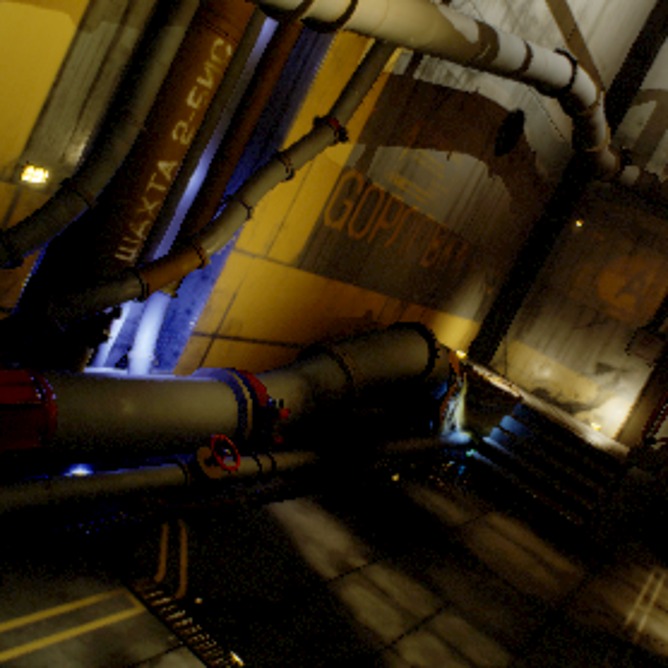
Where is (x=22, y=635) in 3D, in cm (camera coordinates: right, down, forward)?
(-177, 169, 442)

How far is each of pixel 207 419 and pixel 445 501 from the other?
14.8 ft

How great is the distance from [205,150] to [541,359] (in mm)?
10379

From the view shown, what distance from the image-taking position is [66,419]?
5.78m

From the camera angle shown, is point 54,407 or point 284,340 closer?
point 54,407

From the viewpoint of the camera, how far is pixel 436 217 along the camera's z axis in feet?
40.1

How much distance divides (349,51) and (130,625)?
6.18 m

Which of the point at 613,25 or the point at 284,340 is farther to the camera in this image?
the point at 613,25

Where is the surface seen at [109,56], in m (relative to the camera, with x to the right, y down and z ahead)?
(-1.78, -2.21, 5.94)

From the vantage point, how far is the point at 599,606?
968 cm

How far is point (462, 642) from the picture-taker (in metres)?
7.01

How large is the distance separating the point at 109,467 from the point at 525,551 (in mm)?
5900

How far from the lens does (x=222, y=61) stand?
6558 millimetres

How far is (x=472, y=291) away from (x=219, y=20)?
32.2 feet

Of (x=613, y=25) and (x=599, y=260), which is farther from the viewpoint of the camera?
(x=599, y=260)

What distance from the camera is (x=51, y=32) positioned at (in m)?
5.45

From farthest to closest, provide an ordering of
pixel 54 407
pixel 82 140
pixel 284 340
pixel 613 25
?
pixel 613 25
pixel 284 340
pixel 82 140
pixel 54 407

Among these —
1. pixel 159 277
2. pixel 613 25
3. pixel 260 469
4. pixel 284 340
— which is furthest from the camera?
pixel 613 25

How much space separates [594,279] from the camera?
627 inches

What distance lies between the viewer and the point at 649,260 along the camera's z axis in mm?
15455

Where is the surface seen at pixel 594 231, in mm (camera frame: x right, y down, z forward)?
(5390, -2169, 15976)

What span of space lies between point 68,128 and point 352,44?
363 cm

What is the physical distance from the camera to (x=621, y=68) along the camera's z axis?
620 inches
